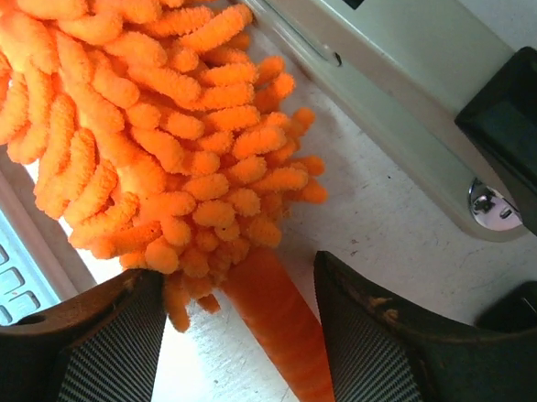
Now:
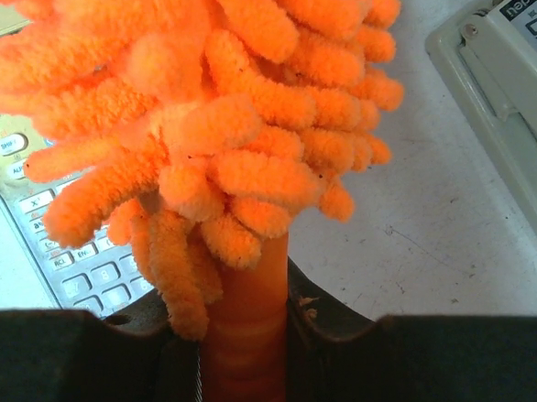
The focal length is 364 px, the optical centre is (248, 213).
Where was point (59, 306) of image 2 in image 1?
out of view
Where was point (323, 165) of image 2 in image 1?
moved
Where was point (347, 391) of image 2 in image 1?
on the gripper
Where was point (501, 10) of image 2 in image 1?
out of view
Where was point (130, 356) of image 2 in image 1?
on the gripper
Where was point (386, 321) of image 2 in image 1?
on the gripper
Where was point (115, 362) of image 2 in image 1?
on the gripper
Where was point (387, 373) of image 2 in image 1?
on the gripper
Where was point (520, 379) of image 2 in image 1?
on the gripper
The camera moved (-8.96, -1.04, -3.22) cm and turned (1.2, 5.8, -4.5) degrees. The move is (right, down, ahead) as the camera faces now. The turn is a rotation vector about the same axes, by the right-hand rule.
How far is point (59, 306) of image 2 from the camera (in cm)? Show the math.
Match in image 1: out of view, so can't triangulate
Depth by eye ≈ 15.7 cm
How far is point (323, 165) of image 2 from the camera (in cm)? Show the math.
Match in image 1: it moved, so can't triangulate
Depth by eye ≈ 8.1 cm
